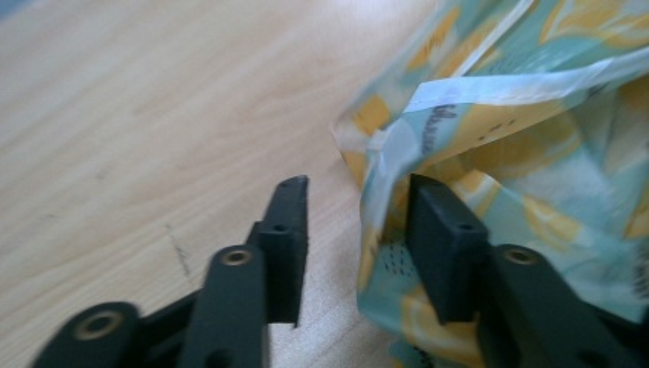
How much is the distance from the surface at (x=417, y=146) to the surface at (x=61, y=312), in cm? 18 centimetres
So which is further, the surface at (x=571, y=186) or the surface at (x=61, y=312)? the surface at (x=61, y=312)
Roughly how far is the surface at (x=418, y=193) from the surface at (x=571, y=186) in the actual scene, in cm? 6 centimetres
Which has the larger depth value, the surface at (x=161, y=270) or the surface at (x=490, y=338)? the surface at (x=161, y=270)
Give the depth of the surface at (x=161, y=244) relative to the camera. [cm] 16 centimetres
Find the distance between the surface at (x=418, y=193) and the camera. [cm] 9 centimetres
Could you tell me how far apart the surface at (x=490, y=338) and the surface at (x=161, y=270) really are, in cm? 14 centimetres
